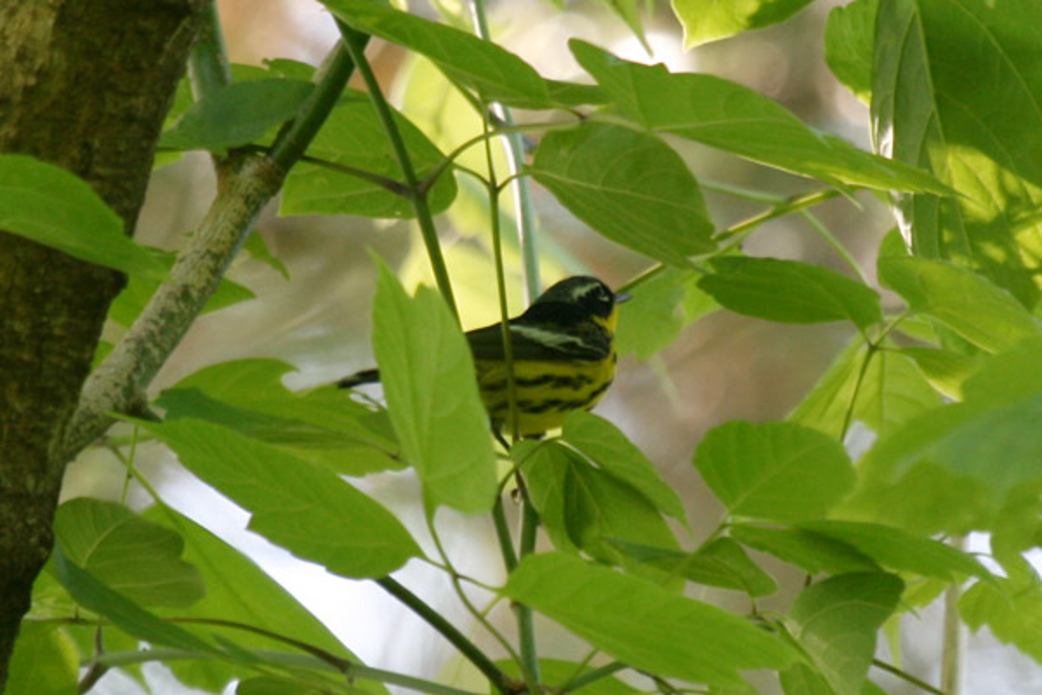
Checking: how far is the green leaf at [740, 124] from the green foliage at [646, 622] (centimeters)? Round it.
20cm
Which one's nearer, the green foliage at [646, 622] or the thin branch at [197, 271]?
the green foliage
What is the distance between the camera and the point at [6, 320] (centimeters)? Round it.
77cm
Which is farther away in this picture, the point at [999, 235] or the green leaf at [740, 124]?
the point at [999, 235]
